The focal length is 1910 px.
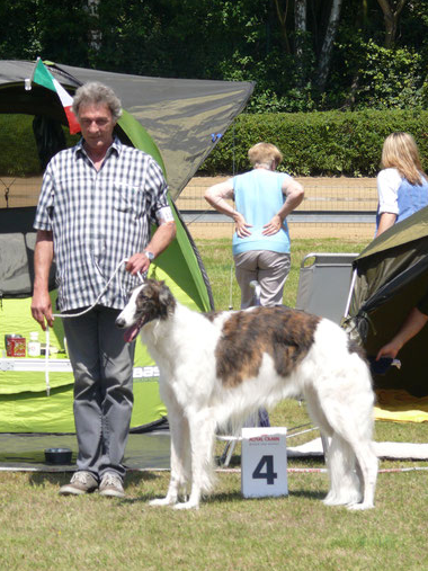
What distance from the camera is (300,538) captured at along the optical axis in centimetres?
758

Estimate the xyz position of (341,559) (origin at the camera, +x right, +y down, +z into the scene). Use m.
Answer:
(0.47, 1.02, 7.12)

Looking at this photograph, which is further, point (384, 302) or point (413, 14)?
point (413, 14)

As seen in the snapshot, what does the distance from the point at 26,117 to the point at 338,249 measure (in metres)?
13.3

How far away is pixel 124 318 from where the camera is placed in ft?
26.3

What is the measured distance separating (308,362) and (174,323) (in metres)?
0.66

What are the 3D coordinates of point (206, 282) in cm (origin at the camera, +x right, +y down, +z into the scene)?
(-4, -2, 1136)

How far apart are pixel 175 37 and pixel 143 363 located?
33.6m

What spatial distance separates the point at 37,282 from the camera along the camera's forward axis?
8.77m

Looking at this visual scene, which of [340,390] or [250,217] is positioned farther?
[250,217]

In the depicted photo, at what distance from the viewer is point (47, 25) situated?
142 ft

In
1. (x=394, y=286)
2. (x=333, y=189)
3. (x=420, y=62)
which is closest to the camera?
(x=394, y=286)

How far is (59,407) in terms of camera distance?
1123 cm

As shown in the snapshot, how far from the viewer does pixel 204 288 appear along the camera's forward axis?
11.2 meters

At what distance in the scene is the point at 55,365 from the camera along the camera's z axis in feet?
36.4

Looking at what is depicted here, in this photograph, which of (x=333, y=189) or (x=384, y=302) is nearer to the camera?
(x=384, y=302)

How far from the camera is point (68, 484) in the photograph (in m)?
8.85

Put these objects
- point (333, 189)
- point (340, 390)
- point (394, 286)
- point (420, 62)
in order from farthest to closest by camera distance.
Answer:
point (420, 62) → point (333, 189) → point (394, 286) → point (340, 390)

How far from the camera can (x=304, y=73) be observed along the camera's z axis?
43.9 meters

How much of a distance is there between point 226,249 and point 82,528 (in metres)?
18.2

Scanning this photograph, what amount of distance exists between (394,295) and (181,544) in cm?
432

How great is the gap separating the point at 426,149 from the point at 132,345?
29409 millimetres

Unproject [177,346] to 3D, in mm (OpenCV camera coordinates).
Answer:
(-161, 267, 8399)
